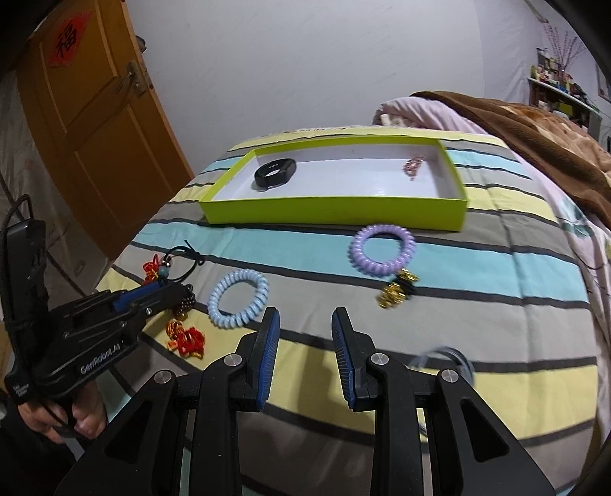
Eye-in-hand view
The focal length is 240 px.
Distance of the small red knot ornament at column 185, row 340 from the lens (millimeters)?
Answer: 154 millimeters.
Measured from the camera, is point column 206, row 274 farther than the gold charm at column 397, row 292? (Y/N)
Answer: Y.
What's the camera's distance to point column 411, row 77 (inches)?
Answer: 37.9 inches.
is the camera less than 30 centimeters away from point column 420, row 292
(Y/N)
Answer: Y.
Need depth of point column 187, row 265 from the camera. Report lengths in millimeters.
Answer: 228 millimeters.
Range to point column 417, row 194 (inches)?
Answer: 8.6 inches.
